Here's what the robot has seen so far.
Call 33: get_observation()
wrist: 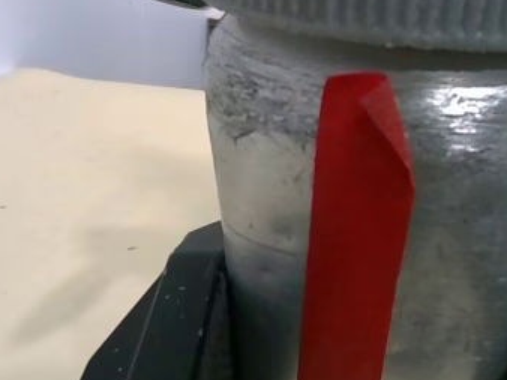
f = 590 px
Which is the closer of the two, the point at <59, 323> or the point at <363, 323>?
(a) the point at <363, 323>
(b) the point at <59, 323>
(a) the point at <363, 323>
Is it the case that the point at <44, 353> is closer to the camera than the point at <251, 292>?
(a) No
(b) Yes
(a) No
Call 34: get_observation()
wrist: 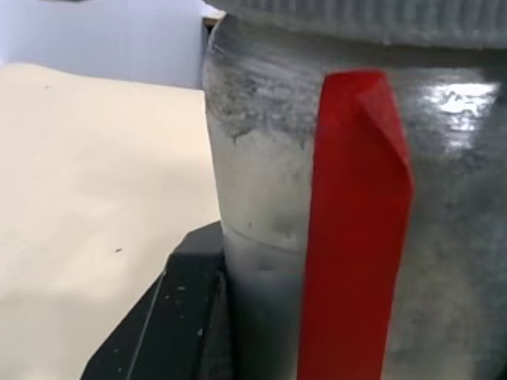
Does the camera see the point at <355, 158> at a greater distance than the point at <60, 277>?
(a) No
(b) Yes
(a) No
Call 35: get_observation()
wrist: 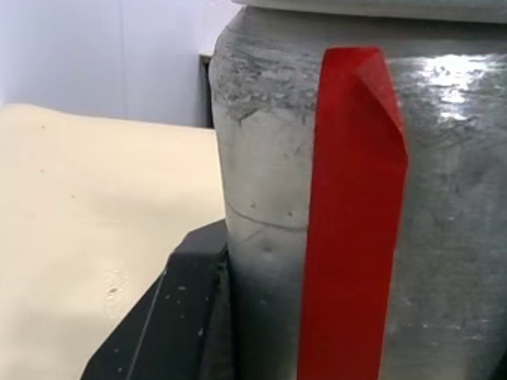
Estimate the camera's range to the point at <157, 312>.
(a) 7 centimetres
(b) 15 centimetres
(a) 7 centimetres
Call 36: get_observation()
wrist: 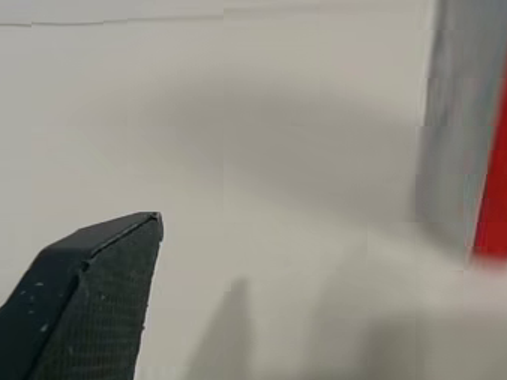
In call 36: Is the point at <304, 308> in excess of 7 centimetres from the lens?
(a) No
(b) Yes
(b) Yes
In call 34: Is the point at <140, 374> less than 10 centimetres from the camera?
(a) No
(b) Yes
(b) Yes
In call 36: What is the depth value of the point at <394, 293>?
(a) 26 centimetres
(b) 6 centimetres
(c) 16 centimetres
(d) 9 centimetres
(c) 16 centimetres
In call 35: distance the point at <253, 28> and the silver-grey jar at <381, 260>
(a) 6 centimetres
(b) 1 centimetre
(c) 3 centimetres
(c) 3 centimetres
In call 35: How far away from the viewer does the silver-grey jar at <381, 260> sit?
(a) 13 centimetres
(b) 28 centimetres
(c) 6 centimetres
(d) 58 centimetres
(c) 6 centimetres
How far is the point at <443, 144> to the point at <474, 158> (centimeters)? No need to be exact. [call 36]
1 centimetre
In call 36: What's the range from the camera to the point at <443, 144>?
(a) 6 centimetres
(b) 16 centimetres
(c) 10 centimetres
(b) 16 centimetres
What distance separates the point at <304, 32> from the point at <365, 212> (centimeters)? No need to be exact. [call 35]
2 centimetres
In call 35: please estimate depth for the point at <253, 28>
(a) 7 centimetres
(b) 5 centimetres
(a) 7 centimetres
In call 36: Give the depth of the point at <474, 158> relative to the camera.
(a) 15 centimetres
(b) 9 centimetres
(a) 15 centimetres
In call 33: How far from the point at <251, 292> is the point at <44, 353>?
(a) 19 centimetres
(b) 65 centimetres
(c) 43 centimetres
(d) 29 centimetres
(d) 29 centimetres
